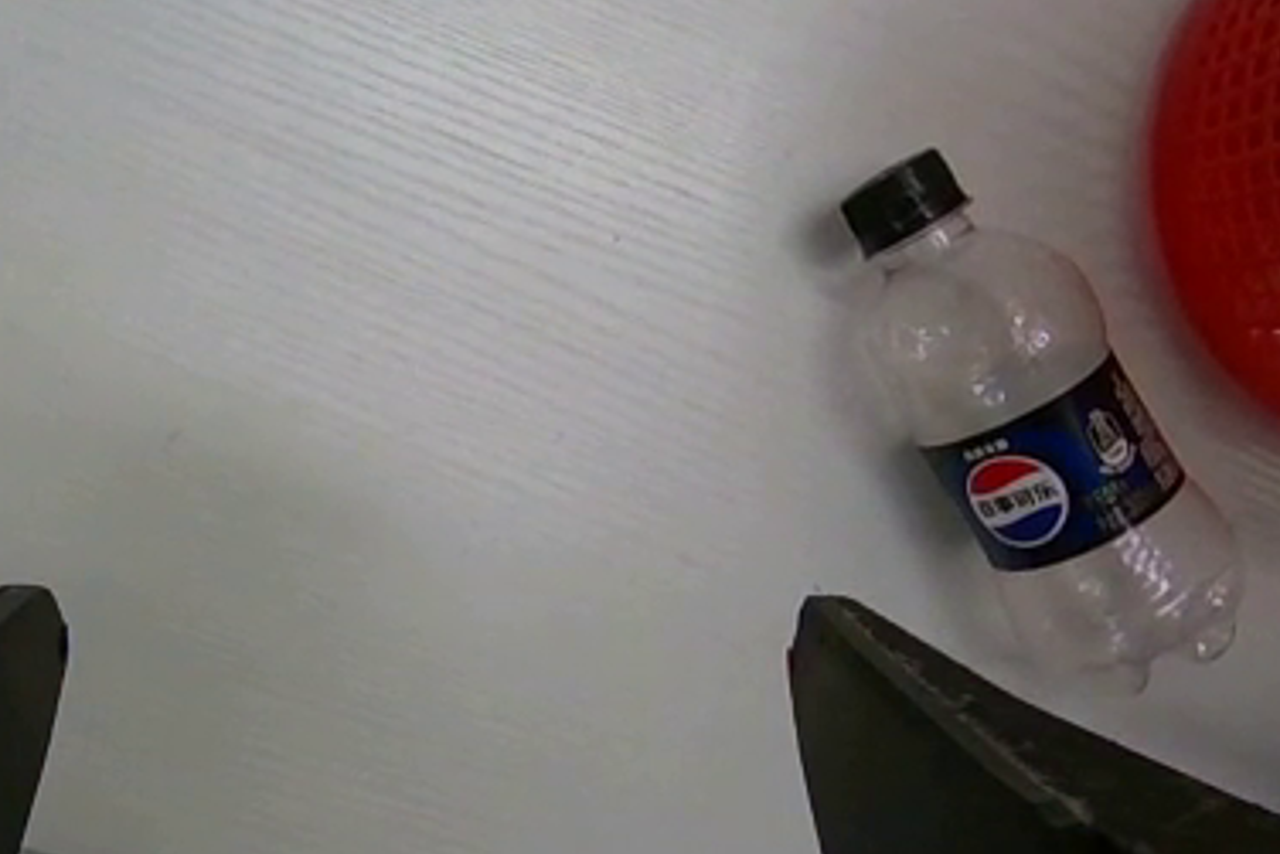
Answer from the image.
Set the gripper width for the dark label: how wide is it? I'd estimate 5.2cm.
